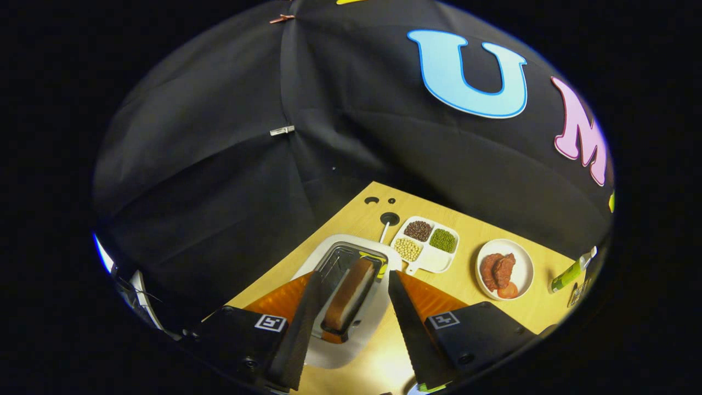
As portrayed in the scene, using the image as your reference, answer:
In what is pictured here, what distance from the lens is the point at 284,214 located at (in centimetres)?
80.6

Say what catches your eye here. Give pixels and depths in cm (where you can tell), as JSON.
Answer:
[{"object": "plate", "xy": [521, 263]}, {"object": "white toaster", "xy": [334, 351]}, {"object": "compartment dish", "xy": [432, 260], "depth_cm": 36.4}]

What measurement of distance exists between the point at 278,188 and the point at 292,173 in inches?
3.91

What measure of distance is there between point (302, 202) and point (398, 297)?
0.823 meters

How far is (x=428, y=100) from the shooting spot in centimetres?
38.6

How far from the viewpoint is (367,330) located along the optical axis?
142mm

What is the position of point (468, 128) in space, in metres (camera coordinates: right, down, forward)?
(0.299, -0.235, 0.372)

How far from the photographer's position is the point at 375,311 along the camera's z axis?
160 millimetres

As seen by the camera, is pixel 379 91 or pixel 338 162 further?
pixel 338 162

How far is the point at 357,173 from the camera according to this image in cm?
74.0

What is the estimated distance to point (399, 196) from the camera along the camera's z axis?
0.590 meters

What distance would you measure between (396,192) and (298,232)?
57.7 centimetres

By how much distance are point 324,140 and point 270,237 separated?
56.4cm

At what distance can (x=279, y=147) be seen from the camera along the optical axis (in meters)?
0.666

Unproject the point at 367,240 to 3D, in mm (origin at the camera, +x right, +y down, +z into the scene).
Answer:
(15, 57, 244)

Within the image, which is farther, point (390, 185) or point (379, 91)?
point (390, 185)

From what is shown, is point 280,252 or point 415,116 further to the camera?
point 280,252

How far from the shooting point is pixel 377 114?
20.14 inches
